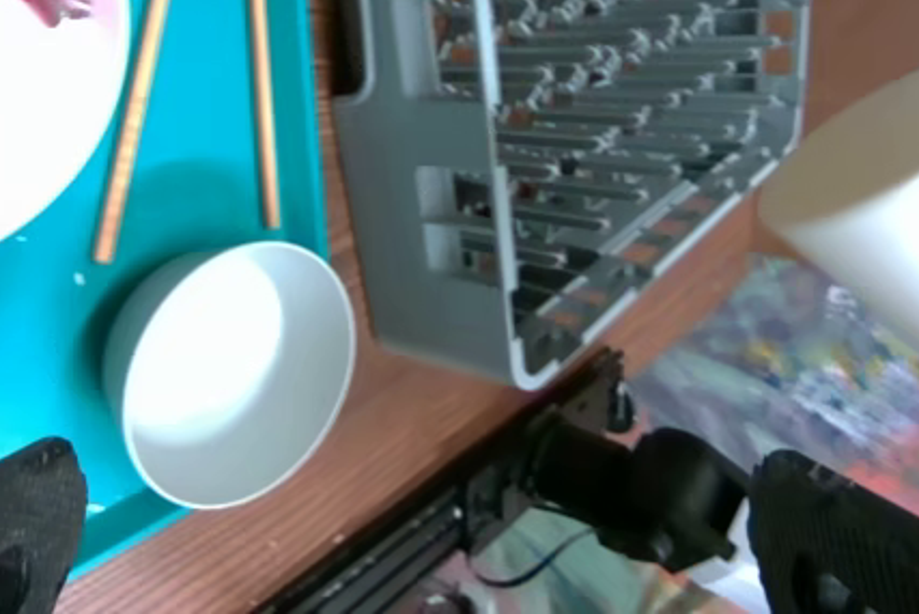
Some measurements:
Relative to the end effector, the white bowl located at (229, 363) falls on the left.
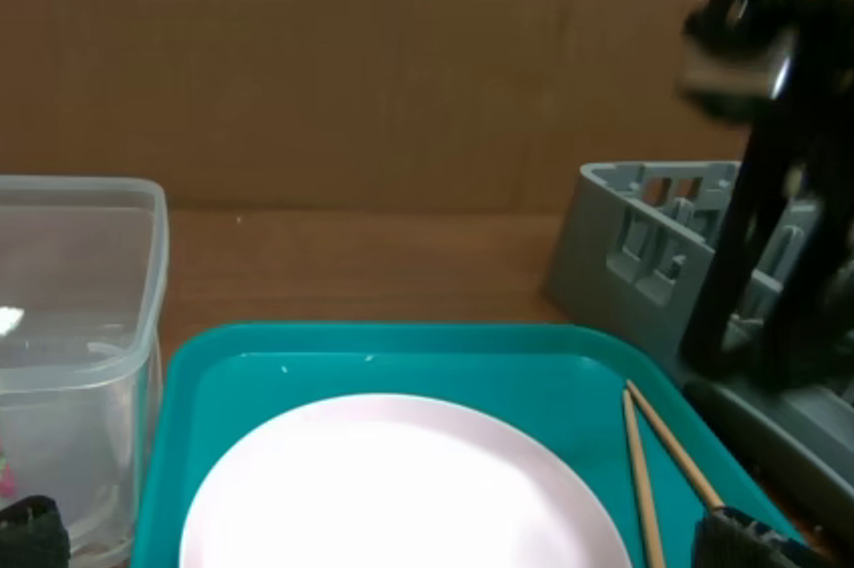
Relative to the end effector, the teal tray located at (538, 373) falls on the right.
